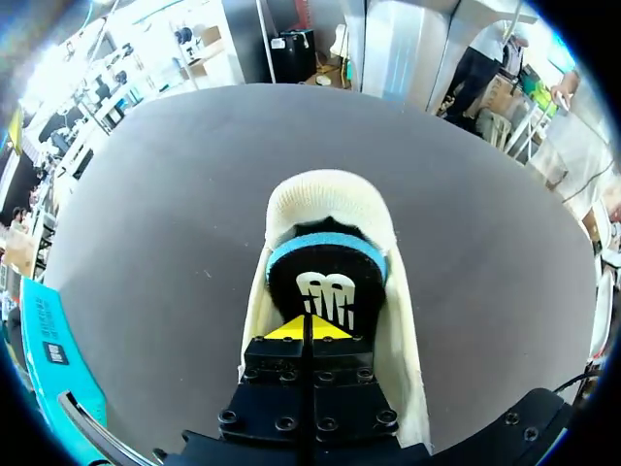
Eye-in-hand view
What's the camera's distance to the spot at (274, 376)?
The spot at (274, 376) lies at roughly 6.3 centimetres from the camera.

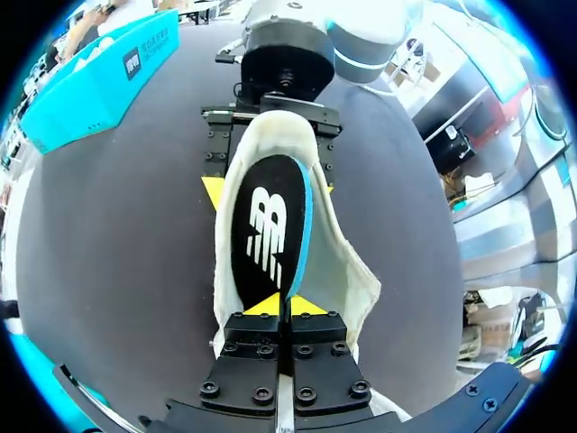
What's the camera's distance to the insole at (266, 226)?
The insole at (266, 226) lies at roughly 11.4 centimetres from the camera.

